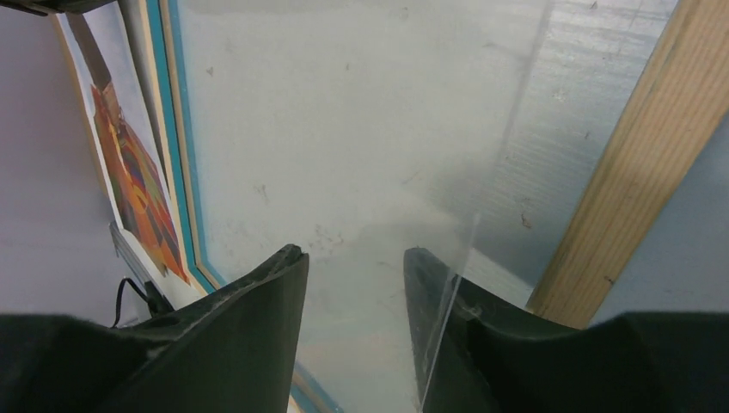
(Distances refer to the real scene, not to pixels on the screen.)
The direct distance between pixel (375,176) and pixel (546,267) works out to 0.085 metres.
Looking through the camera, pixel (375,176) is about 0.183 metres away.
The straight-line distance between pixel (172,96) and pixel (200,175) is 0.072 metres.
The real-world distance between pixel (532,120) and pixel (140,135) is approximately 0.433 metres.
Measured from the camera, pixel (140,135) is 0.422 metres away.
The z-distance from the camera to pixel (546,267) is 0.135 metres.
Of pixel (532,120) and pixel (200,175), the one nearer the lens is pixel (532,120).
